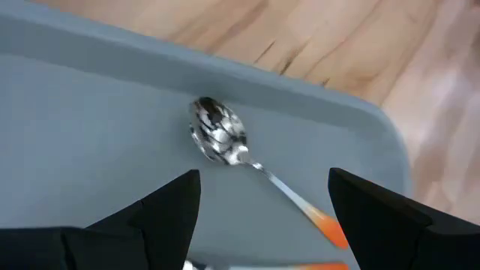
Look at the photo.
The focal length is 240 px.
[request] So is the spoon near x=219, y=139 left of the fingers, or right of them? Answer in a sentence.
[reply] Aligning the TCP with the spoon near x=219, y=139 requires a shift to the left.
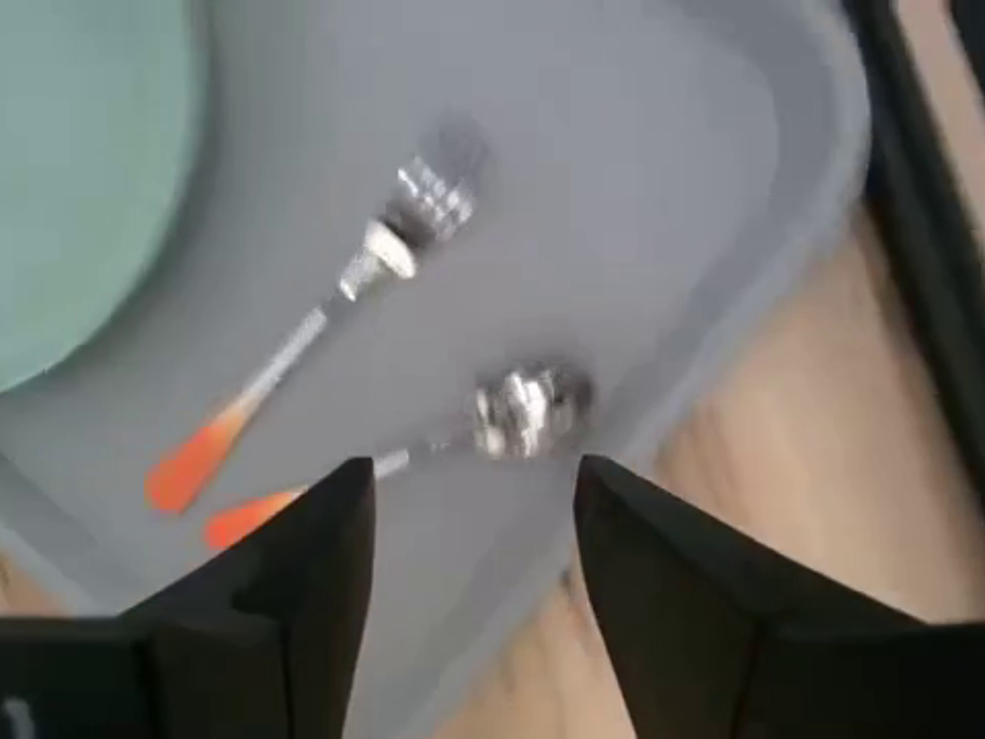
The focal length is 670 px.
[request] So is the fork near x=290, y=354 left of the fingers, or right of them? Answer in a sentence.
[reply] Aligning the TCP with the fork near x=290, y=354 requires a shift to the left.
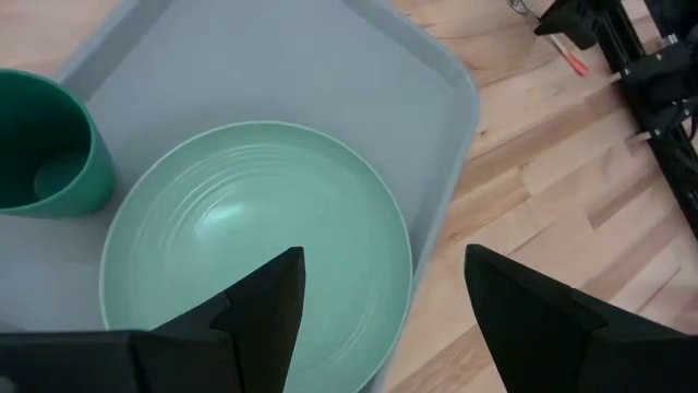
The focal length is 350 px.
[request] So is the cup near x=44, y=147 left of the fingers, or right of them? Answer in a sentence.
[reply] Aligning the TCP with the cup near x=44, y=147 requires a shift to the left.
